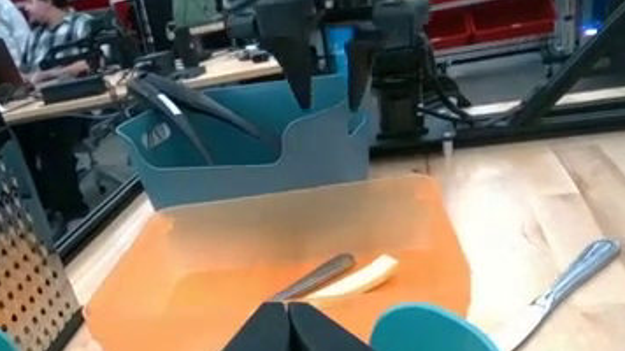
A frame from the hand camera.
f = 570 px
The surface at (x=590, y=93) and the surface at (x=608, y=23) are 0.111 m apart.
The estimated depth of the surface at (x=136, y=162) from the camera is 0.585 m.
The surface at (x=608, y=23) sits 0.700 m from the camera.
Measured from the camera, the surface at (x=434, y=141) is 0.742 m away.
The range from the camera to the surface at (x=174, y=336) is 0.357 m.
